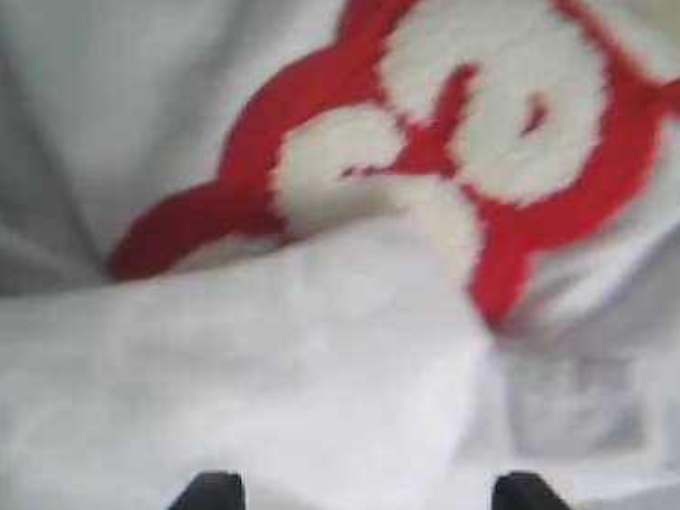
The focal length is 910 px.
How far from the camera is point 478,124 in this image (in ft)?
0.64

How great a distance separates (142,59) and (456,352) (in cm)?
9.1

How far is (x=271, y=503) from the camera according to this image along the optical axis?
0.17 m

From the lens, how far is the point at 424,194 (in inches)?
7.60

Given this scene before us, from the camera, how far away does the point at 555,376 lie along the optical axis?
0.19 m

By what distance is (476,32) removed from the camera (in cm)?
20.0

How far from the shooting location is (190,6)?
20.0 centimetres

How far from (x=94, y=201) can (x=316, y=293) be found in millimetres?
53

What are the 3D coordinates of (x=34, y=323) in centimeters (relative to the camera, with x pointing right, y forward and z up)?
(-5.7, 17.2, -1.3)

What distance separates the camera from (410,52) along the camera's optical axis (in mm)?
197

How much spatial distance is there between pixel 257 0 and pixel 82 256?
0.218 feet

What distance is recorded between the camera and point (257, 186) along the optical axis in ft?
0.62

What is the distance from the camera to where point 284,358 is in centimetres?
17.3

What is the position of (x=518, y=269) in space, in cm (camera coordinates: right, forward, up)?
(3.9, 19.8, -0.3)

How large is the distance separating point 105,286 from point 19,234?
0.02 meters

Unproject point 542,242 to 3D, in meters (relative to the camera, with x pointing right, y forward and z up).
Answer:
(0.044, 0.197, 0.003)
